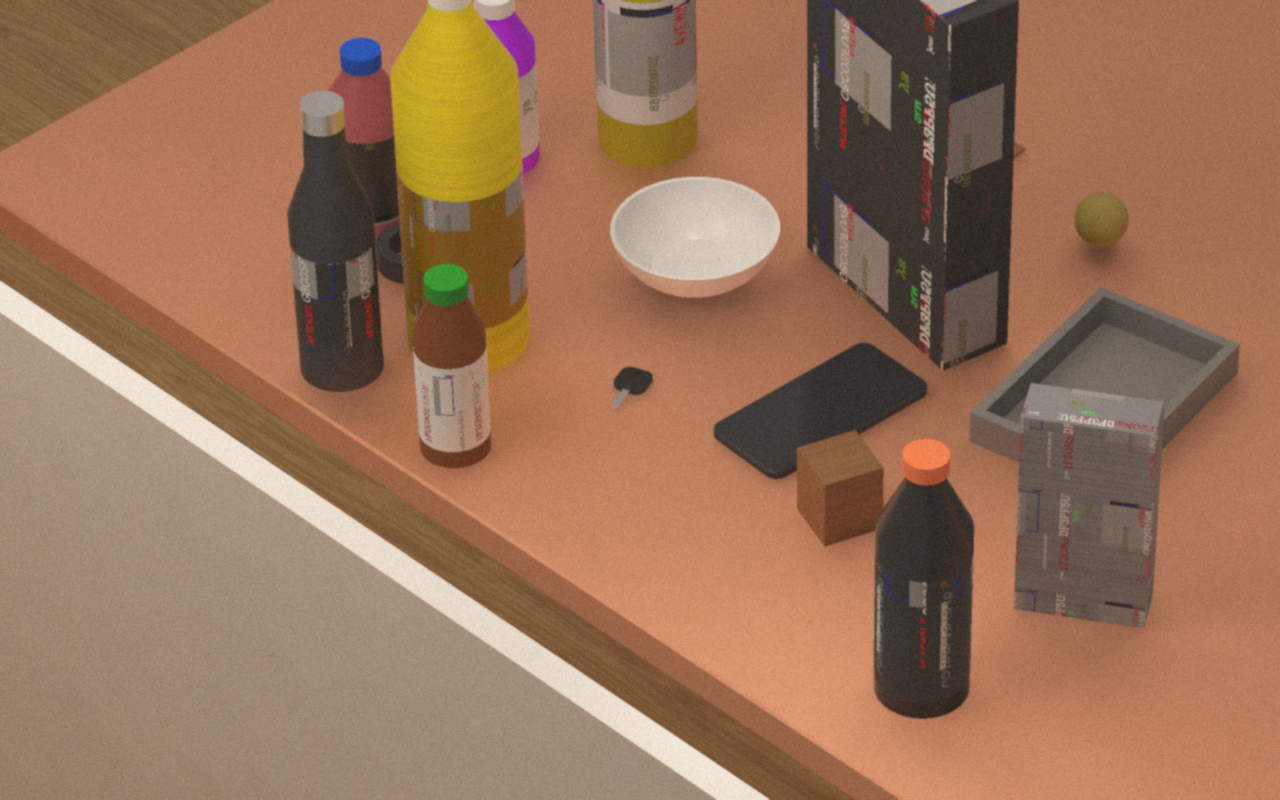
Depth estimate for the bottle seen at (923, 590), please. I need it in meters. 3.1 metres
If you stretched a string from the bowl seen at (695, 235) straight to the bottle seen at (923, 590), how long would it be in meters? 0.5 metres
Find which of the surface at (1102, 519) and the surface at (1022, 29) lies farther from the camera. the surface at (1022, 29)
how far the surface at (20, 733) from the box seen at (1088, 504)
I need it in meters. 0.7 metres
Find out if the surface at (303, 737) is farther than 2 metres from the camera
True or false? true
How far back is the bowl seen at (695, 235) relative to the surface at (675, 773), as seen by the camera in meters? 0.9 metres
